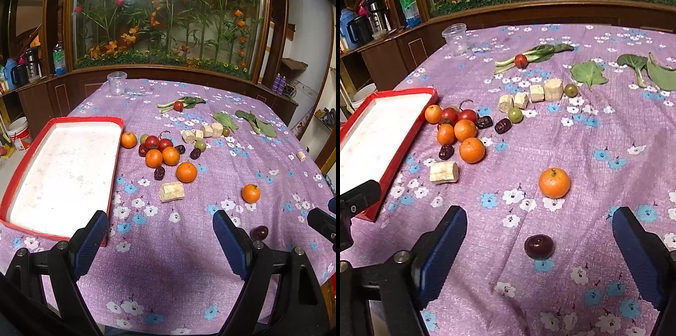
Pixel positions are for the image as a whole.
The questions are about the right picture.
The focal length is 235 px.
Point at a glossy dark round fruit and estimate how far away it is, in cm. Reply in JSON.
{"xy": [538, 246], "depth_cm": 21.1}
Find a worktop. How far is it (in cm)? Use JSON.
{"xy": [665, 128], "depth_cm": 33.4}
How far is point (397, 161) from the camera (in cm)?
32.2
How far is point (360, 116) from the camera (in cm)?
42.1
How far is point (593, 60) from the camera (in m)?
0.526
